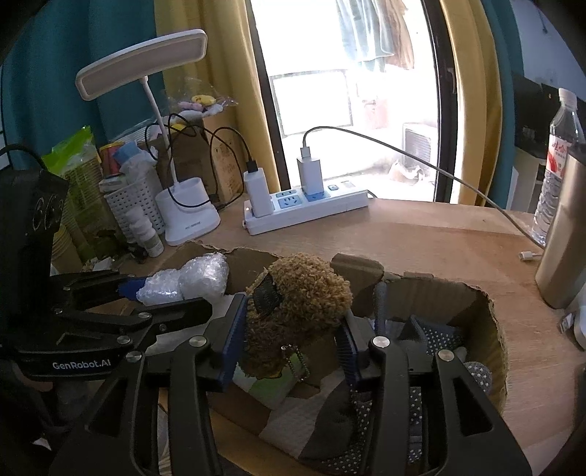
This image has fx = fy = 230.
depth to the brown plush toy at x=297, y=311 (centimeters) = 9
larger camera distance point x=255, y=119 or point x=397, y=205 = point x=255, y=119
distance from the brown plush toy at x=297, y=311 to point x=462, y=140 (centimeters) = 87
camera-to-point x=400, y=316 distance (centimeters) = 14
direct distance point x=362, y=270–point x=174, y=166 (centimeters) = 38
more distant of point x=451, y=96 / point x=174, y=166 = point x=451, y=96
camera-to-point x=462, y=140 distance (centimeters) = 57
